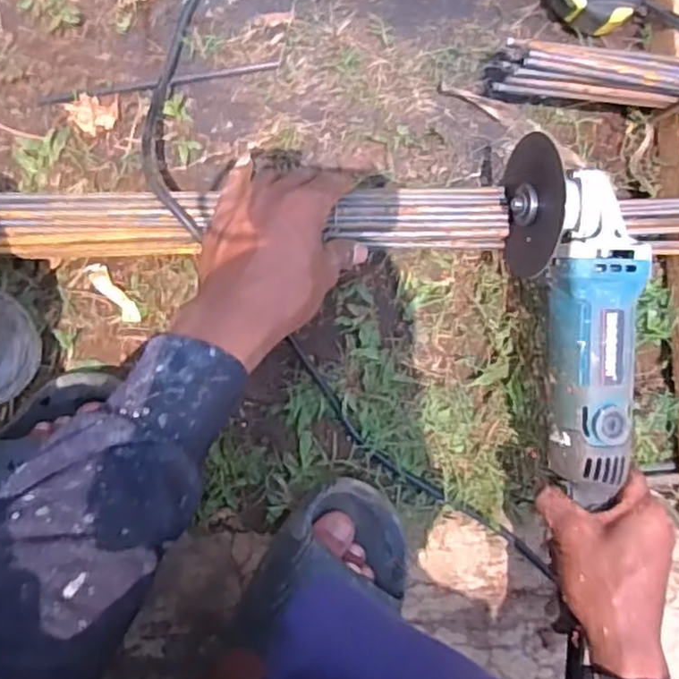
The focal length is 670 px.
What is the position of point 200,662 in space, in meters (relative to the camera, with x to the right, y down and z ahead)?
(-0.104, 0.243, 0.559)

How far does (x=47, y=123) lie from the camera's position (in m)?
0.524

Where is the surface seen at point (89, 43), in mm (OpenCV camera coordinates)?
(-191, -234, 507)

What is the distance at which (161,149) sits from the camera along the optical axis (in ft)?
1.712

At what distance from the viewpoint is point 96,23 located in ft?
1.655

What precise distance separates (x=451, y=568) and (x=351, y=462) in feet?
0.408

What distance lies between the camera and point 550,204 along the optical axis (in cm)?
42.0

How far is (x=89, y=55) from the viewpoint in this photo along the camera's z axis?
1.669ft

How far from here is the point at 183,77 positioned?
51.7 centimetres

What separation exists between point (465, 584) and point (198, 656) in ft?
0.718

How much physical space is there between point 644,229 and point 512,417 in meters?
0.188

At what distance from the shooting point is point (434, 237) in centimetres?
48.0

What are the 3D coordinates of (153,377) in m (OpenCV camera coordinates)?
(-0.095, 0.016, 0.359)

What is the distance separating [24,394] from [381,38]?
39.7 cm

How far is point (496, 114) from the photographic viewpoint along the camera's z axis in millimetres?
533

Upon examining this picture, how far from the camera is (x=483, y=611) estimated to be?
579 millimetres
